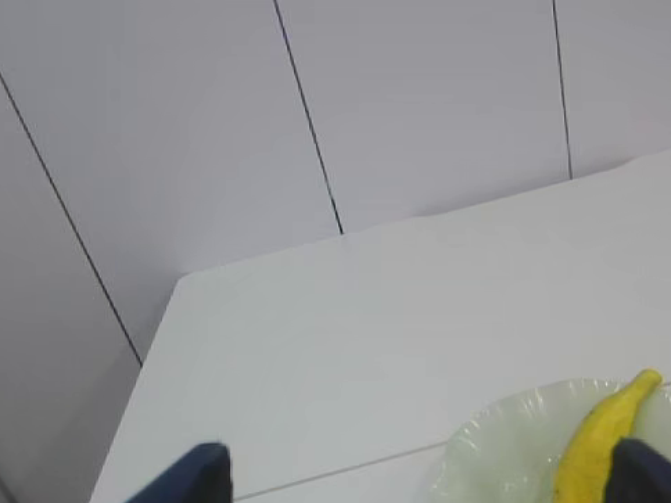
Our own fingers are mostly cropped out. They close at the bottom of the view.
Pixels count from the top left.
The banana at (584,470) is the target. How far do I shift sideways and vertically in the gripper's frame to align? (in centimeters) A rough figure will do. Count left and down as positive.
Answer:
[-12, 21]
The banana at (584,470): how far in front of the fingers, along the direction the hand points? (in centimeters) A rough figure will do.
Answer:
31
